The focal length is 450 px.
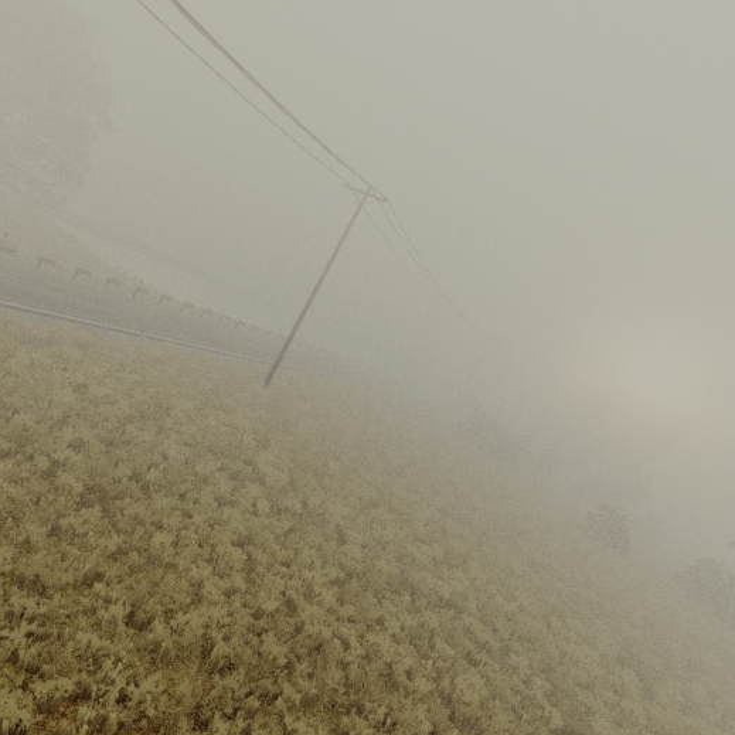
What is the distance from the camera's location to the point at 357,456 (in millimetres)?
21384

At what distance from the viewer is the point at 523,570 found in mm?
18665

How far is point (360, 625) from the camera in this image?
9.86m

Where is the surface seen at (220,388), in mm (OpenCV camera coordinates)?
(-6458, 942, 19763)

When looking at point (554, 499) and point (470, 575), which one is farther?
point (554, 499)

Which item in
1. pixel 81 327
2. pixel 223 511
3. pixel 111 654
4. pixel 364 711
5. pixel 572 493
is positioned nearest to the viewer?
pixel 111 654

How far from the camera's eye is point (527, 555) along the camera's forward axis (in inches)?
794

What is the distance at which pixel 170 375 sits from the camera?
62.4 ft

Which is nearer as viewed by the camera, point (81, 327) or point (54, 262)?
point (81, 327)

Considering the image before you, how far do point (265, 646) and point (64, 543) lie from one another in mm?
4003

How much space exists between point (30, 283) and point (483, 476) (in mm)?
28613

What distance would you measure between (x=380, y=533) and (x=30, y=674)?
32.8ft

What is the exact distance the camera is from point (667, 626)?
21.4 meters

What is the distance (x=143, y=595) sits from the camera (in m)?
7.57

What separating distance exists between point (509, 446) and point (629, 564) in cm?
1538

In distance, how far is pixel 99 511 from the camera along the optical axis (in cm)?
904

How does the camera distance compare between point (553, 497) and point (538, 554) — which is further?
point (553, 497)

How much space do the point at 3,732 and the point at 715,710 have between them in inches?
786

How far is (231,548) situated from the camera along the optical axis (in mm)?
9578

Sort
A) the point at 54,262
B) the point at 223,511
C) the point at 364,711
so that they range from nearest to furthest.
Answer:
the point at 364,711 < the point at 223,511 < the point at 54,262

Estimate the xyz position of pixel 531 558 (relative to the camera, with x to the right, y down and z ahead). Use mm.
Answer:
(7149, 8343, 19943)
